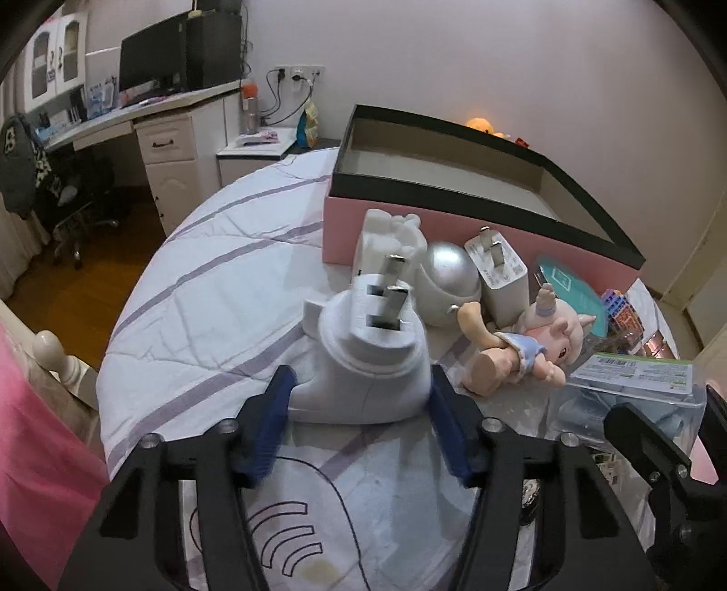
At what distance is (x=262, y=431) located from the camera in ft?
0.243

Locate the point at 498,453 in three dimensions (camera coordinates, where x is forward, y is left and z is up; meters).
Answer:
(0.061, -0.039, -0.042)

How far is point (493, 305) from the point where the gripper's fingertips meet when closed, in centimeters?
7.9

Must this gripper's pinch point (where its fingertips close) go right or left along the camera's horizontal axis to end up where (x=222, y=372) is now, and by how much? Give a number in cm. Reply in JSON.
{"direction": "left", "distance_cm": 6.0}

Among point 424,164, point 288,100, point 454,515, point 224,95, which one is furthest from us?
point 288,100

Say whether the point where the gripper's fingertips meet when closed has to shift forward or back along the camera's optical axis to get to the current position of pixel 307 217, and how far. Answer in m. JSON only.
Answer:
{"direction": "forward", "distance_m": 0.071}

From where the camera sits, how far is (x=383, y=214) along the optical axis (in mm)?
130

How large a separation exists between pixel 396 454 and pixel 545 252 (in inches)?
6.05

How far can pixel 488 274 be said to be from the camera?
13.0cm

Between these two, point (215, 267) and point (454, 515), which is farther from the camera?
point (215, 267)

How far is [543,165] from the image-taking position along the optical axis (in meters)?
0.304

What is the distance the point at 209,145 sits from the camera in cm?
89.4

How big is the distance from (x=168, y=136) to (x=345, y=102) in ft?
2.683

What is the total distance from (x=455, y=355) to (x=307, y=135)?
124.4 centimetres

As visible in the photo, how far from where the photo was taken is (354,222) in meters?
0.150

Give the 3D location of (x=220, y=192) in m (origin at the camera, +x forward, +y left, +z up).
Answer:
(0.221, 0.125, 0.098)

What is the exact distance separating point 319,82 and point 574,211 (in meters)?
1.286

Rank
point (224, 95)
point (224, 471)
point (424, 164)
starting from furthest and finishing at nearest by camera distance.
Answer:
point (224, 95) > point (424, 164) > point (224, 471)

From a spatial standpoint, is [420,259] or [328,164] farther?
[328,164]

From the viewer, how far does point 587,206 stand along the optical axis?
0.227m

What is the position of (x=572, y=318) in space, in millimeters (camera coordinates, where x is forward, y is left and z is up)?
(111, -109, -9)

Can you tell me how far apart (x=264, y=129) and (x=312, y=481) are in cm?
145.3

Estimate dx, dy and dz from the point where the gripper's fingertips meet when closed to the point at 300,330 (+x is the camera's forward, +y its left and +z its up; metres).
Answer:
(0.004, 0.027, 0.020)

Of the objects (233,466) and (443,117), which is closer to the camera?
(233,466)

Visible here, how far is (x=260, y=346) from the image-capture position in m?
0.125

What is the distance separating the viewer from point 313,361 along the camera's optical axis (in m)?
0.124

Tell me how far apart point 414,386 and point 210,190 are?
48.36 inches
